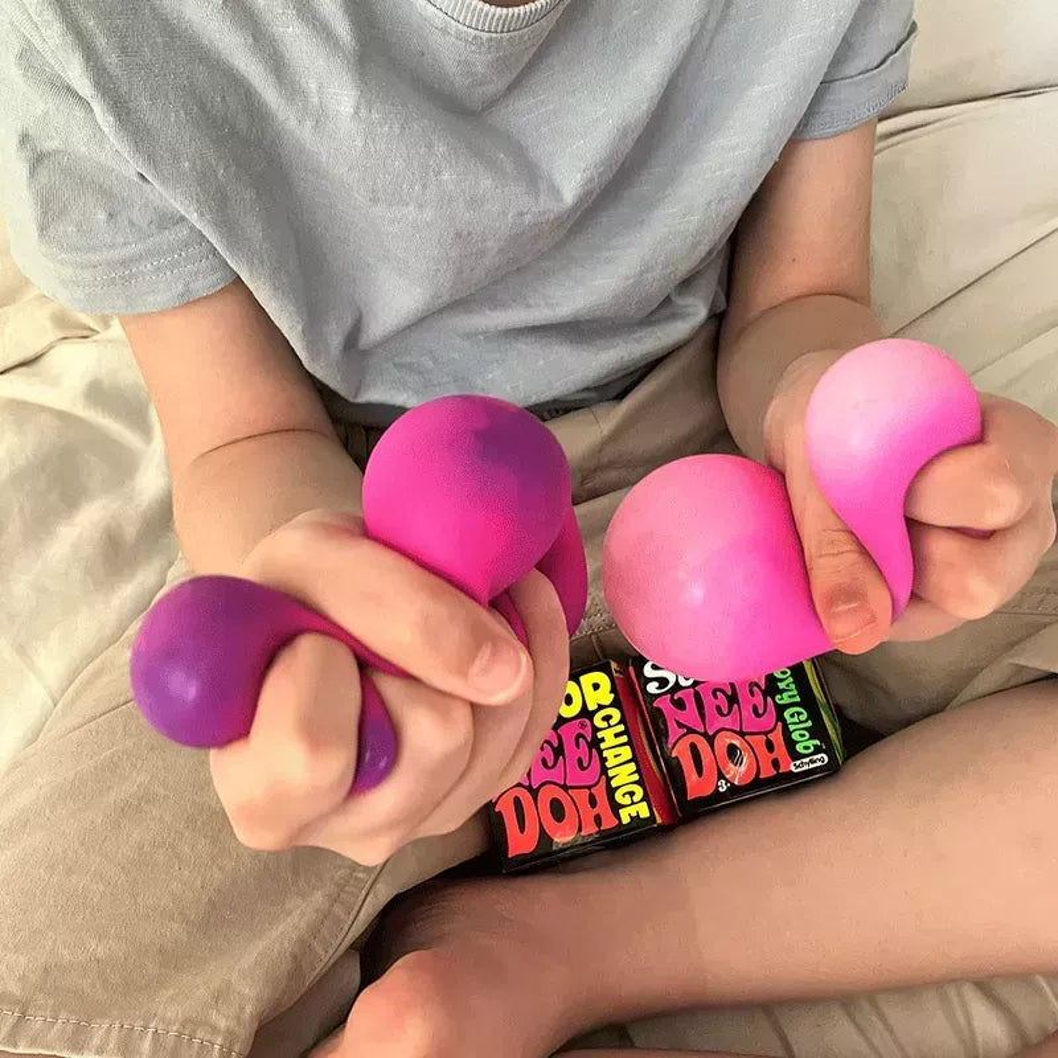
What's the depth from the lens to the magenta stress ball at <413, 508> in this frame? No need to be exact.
about 38 cm
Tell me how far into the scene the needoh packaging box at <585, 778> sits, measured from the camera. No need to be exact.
about 58 cm
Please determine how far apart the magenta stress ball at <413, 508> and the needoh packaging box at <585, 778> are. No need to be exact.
about 23 cm
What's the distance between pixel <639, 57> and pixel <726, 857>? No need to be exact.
about 29 cm
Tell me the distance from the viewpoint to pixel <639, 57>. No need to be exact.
about 55 cm
